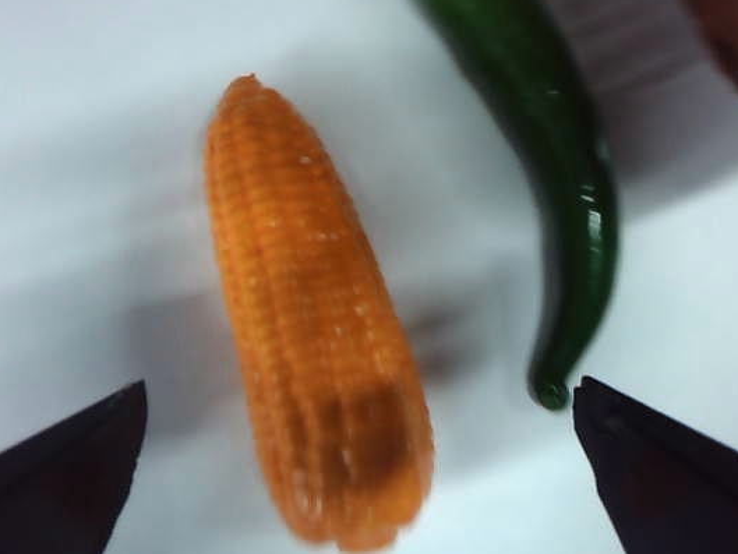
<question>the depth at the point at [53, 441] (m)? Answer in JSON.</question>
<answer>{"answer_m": 0.101}</answer>
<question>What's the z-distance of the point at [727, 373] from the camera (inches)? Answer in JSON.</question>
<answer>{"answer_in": 9.0}</answer>
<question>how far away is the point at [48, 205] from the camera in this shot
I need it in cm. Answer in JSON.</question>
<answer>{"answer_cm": 20.2}</answer>
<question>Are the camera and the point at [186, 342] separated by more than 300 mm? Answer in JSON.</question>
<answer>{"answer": false}</answer>
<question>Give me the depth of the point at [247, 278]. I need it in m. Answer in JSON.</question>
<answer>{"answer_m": 0.171}</answer>
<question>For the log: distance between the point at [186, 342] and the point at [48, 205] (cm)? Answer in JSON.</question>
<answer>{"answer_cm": 6.2}</answer>
